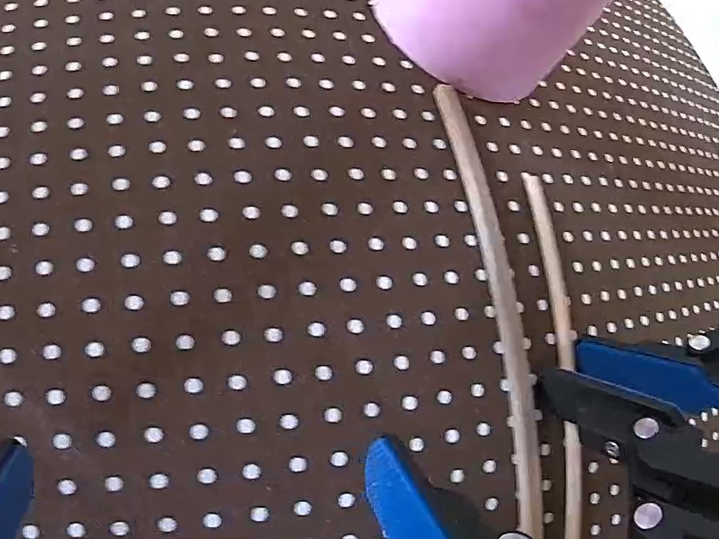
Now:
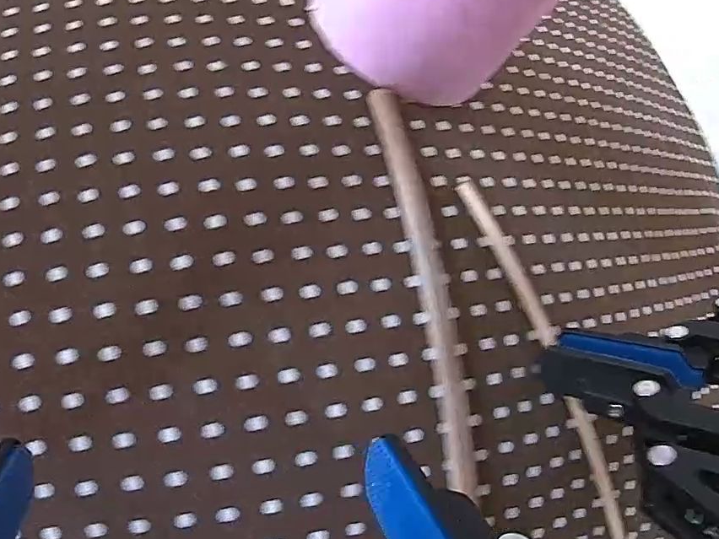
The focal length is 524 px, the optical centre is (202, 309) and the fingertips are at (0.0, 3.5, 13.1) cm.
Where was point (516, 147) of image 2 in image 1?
[571, 145]
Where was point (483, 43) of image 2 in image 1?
[542, 38]
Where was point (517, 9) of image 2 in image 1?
[573, 6]
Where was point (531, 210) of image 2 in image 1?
[587, 207]
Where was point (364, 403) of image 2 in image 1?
[404, 401]
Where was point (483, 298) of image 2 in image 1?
[545, 293]
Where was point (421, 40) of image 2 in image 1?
[483, 35]
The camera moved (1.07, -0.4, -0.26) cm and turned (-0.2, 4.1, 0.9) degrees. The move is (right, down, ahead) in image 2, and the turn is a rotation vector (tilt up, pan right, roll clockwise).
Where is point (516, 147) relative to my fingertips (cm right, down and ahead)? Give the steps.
In image 1: (571, 145)
Lens distortion: too large to triangulate
Depth by eye ≈ 20.6 cm
Right of the camera ≈ 14.8 cm
Down from the camera ≈ -7.6 cm
From the fingertips = (right, down, depth) − fingertips = (14.8, -7.6, 20.6) − (0.0, 3.5, 13.1) = (14.8, -11.1, 7.5) cm
Would the fingertips close on that exact spot? no
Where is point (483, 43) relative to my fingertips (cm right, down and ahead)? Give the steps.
In image 1: (542, 38)
Lens distortion: too large to triangulate
Depth by eye ≈ 16.6 cm
Right of the camera ≈ 11.2 cm
Down from the camera ≈ -10.5 cm
From the fingertips = (right, down, depth) − fingertips = (11.2, -10.5, 16.6) − (0.0, 3.5, 13.1) = (11.2, -14.0, 3.5) cm
Would the fingertips close on that exact spot? no
